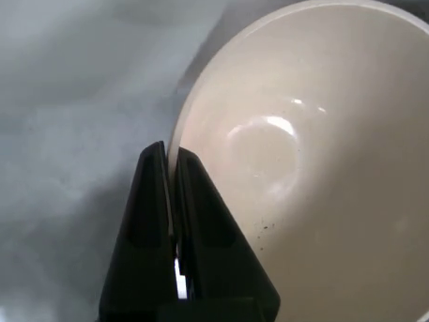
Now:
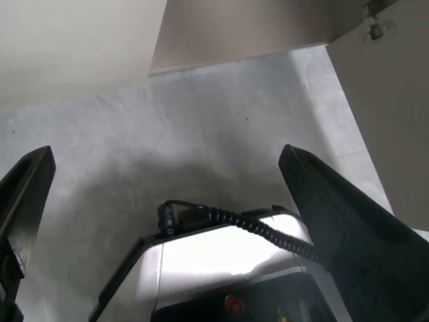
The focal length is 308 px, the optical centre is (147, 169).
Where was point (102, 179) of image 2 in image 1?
[114, 186]
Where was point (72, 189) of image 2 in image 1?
[84, 193]
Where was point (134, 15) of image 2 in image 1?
[175, 34]
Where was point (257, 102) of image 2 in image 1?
hidden
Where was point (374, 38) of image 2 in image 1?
hidden
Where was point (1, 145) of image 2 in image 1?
[17, 144]
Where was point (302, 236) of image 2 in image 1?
hidden
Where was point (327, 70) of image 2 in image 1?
hidden
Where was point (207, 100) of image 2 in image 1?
hidden
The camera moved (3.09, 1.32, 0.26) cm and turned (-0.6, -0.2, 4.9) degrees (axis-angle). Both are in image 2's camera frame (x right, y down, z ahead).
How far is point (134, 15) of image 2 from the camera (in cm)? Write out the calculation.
Match in image 1: (175, 34)
Lens distortion: small
With the camera's turn undone = (175, 34) rotated by (0.6, 0.2, -4.9) degrees = (164, 28)
Shift in x = 164 - 134 = 30 px
Pixels from centre = 164 - 147 = 17 px
Depth = (focal length · move right - pixels from centre · move ahead) / shift = (308 · 3.09 - 17 · 0.26) / 30 = (951.72 - 4.42) / 30 = 947.3 / 30 = 31.6 cm
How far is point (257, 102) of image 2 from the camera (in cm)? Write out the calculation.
Match in image 1: hidden, so can't triangulate
Estimated depth ≈ 70.0 cm
